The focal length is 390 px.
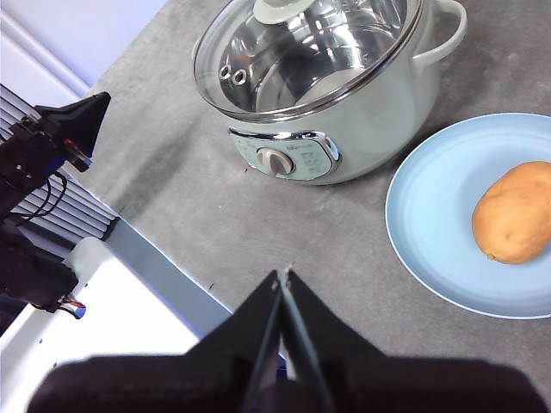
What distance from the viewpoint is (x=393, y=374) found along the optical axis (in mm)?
55

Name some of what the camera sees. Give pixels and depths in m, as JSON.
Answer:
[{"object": "steamer", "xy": [344, 112], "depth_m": 0.342}]

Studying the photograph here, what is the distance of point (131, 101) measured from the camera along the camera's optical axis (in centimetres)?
71.2

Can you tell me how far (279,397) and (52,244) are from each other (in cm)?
171.4

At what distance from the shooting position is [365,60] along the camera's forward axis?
482mm

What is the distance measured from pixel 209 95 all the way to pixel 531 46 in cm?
36.0

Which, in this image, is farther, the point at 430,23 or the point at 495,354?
the point at 430,23

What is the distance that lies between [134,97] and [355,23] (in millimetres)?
437

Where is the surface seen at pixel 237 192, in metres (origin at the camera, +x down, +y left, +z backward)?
(-0.017, 0.059, -0.508)

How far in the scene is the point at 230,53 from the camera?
0.46 meters

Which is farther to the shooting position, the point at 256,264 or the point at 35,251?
the point at 35,251

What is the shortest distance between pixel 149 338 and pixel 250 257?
0.15 m

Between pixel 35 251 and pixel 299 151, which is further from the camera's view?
pixel 35 251

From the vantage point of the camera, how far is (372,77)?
0.33 metres

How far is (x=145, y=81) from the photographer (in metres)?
0.73

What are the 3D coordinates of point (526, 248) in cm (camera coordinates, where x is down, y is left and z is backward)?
(3.4, -19.2, -30.6)

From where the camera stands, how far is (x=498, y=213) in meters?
0.31

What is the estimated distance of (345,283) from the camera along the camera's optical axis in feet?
1.29
